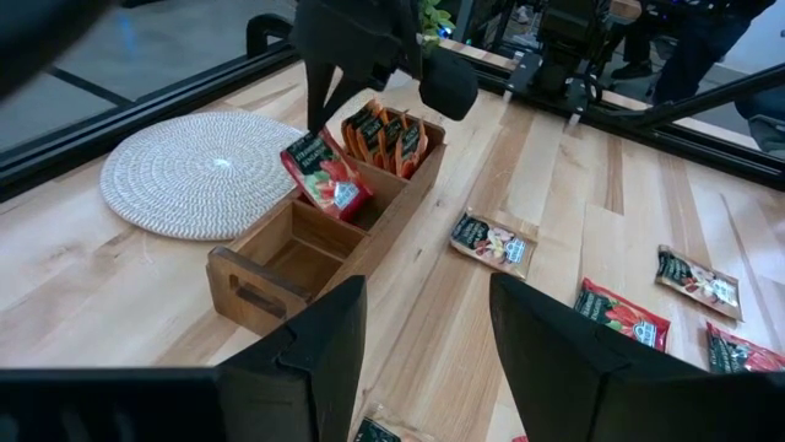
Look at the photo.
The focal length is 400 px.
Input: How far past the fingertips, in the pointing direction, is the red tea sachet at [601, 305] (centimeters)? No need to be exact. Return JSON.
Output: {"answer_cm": 20}
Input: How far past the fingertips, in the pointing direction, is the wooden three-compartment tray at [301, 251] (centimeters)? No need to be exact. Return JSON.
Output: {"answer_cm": 20}
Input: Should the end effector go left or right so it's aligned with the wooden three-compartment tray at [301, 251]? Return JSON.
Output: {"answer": "left"}
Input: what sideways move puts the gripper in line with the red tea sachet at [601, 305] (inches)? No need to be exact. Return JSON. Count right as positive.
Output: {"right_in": 7}
